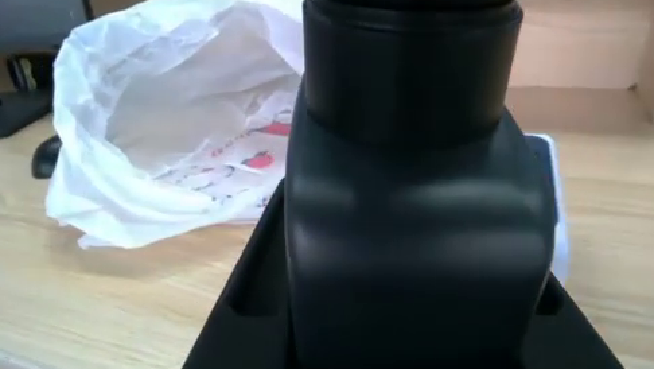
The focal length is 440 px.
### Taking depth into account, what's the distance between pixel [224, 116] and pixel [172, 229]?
approx. 26.3 cm

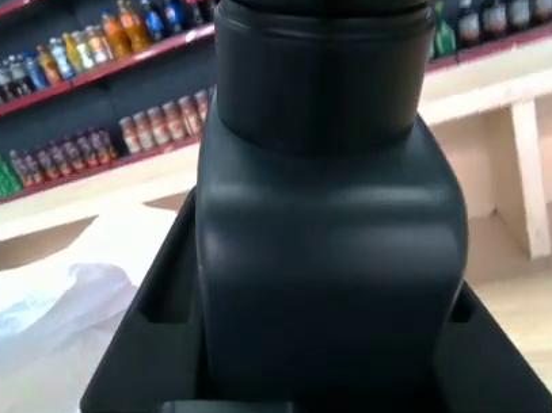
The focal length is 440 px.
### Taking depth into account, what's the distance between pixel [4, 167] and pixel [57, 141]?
approx. 42.5 cm

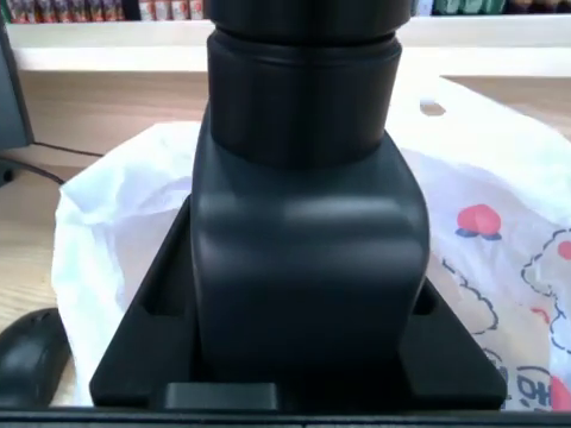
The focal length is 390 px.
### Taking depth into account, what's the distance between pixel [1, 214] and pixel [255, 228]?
approx. 47.2 cm

